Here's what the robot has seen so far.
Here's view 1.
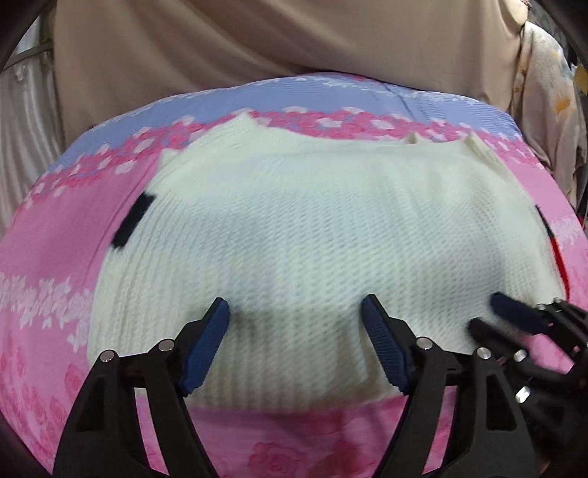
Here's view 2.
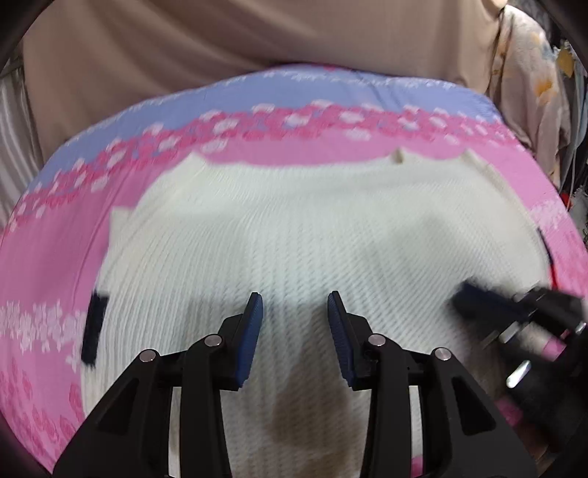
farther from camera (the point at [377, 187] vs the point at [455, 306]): The point at [377, 187].
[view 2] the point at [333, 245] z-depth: 13.9 cm.
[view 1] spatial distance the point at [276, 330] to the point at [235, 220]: 7.0 cm.
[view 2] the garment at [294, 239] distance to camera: 14.2 cm.
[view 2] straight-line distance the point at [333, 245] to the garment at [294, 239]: 2.5 cm.
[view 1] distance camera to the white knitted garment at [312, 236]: 12.4 cm.
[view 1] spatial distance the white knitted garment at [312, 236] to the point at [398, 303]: 5.9 cm.
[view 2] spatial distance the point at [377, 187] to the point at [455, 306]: 11.9 cm.
